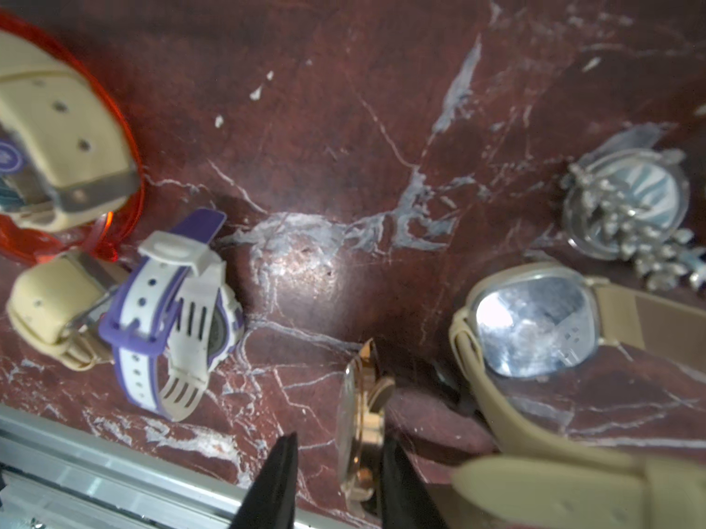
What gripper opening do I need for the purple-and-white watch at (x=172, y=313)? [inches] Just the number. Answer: 1.7
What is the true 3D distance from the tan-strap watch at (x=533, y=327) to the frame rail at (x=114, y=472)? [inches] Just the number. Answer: 8.9
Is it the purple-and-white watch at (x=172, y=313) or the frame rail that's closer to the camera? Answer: purple-and-white watch
